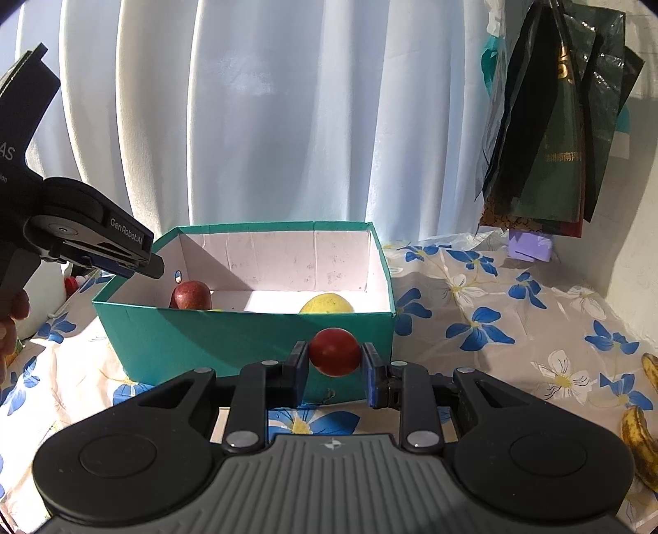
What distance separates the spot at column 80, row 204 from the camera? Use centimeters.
10.3 cm or so.
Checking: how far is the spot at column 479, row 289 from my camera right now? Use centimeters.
That's 45.2 cm.
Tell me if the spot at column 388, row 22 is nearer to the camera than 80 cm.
Yes
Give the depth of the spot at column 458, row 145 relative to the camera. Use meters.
It's 0.511 m away.
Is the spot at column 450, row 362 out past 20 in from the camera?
No
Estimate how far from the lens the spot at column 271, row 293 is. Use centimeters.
Around 44.7 cm.
